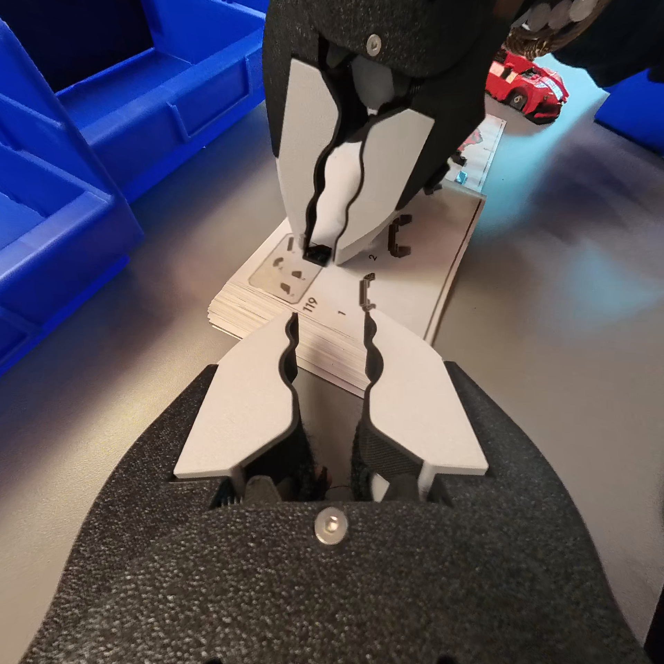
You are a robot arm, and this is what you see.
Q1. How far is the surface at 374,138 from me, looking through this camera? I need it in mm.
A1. Approx. 129 mm.

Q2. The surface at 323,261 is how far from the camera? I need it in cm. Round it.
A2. Approx. 19 cm.

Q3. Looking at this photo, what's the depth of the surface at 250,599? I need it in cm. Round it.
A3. Approx. 4 cm.

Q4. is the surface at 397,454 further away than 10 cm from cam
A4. No.

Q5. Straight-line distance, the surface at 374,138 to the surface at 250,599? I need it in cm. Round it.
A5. Approx. 16 cm.

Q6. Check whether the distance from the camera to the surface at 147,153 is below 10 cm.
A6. No.

